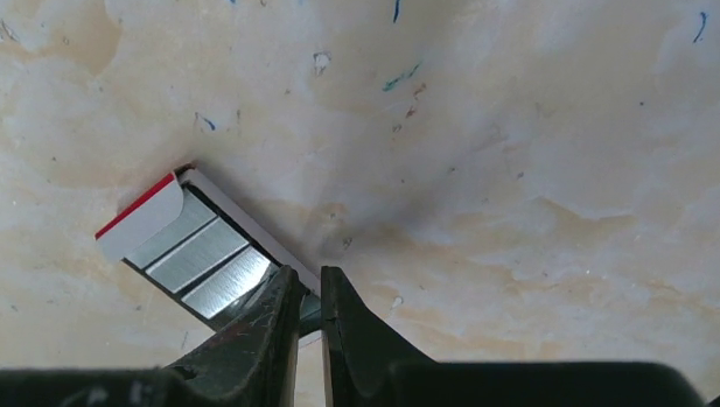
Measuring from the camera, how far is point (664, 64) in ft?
0.390

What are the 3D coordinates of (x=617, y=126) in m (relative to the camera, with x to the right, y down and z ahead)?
(0.063, -0.019, 0.128)

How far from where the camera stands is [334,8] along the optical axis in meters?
0.114

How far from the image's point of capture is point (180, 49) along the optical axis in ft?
0.394

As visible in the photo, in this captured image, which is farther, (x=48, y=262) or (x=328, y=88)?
(x=48, y=262)

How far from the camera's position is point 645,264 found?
0.155 metres

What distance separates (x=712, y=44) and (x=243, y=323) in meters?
0.118

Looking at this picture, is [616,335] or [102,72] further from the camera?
[616,335]

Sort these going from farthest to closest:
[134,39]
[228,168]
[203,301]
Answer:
[203,301], [228,168], [134,39]

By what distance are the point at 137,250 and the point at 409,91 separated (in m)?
0.093

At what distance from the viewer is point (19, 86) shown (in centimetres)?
12.7

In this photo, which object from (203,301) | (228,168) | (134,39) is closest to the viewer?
(134,39)

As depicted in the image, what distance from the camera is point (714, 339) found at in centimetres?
17.3

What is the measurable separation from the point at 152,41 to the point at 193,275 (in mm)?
71

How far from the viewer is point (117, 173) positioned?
0.143 m

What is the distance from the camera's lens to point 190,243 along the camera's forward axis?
0.147 meters

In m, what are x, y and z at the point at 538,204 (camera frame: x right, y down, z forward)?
(0.049, 0.000, 0.143)

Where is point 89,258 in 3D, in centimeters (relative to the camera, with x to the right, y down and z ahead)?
(-9.1, 1.8, 16.3)

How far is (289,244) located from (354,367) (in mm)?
85

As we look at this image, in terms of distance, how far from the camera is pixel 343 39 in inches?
4.63

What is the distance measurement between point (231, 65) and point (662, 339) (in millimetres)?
163

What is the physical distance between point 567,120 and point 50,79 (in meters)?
0.133

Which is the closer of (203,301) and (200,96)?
(200,96)
